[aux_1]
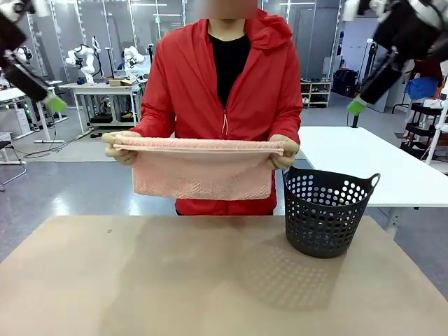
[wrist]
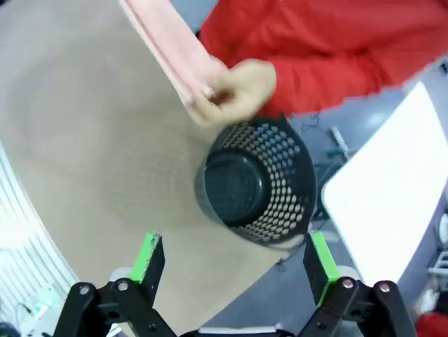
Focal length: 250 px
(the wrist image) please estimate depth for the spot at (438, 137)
About 45.6 inches.
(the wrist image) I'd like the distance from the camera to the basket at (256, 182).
Roughly 26.5 inches.
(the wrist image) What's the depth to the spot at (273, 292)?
About 64.5 inches.
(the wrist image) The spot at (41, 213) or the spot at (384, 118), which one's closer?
I'd say the spot at (41, 213).
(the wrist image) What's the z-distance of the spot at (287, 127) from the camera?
19.7 inches.
